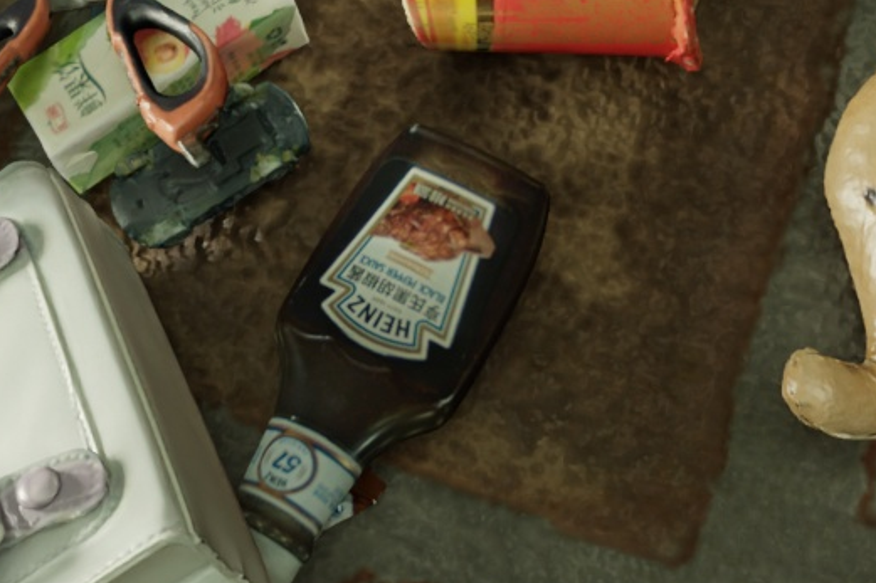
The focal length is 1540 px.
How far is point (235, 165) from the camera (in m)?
0.639
